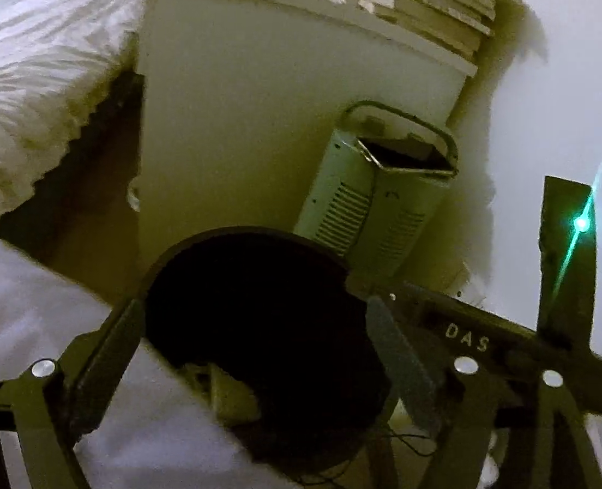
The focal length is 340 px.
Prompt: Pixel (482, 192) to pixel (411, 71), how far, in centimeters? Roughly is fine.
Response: They're about 25 centimeters apart.

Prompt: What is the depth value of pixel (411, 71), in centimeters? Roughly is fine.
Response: Maybe 51 centimeters.

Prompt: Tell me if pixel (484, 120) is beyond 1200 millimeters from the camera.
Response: nope

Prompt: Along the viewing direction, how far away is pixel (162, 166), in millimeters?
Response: Estimated at 565 millimeters.

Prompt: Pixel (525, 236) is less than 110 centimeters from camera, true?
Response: yep

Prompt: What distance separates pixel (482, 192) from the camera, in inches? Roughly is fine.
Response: Its depth is about 21 inches.

